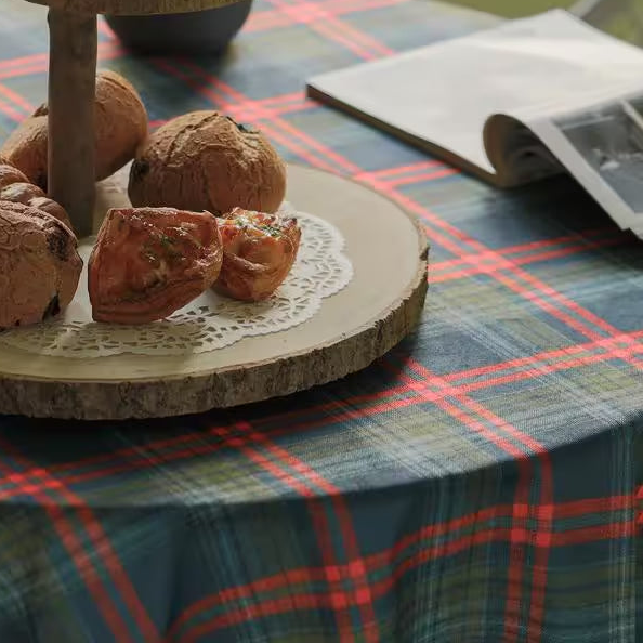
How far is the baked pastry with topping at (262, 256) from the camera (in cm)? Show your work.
Endpoints: (251, 210), (251, 303)
Real size: about 4.5 cm
Size in pixels = 303 - 210 = 93 px
Focal length: about 3430 px
Distance = focal length * real size / size in pixels = 3430 * 4.5 / 93 = 166.0 cm
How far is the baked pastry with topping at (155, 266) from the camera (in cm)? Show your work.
Endpoints: (87, 266), (221, 266)
Real size: about 6.3 cm
Size in pixels = 221 - 87 = 134 px
Distance = focal length * real size / size in pixels = 3430 * 6.3 / 134 = 161.3 cm
